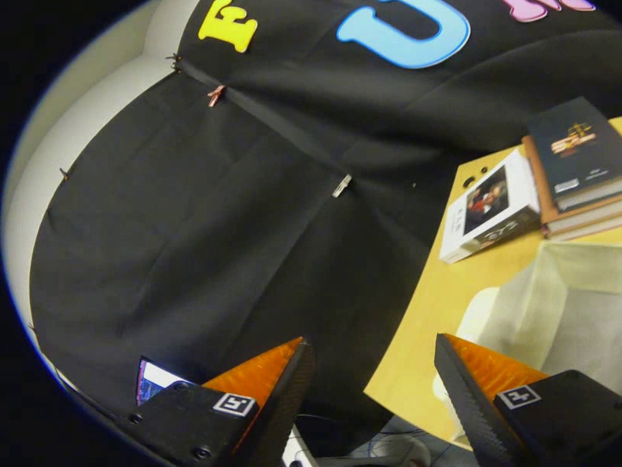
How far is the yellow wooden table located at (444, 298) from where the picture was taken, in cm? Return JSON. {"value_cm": 47.8}
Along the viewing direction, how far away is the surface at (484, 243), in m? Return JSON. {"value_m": 0.408}
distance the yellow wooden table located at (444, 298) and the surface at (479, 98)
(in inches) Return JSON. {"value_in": 24.4}
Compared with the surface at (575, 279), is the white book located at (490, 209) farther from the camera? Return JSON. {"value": true}
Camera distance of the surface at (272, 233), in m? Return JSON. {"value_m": 0.870}
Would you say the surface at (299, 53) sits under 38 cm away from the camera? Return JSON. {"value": false}
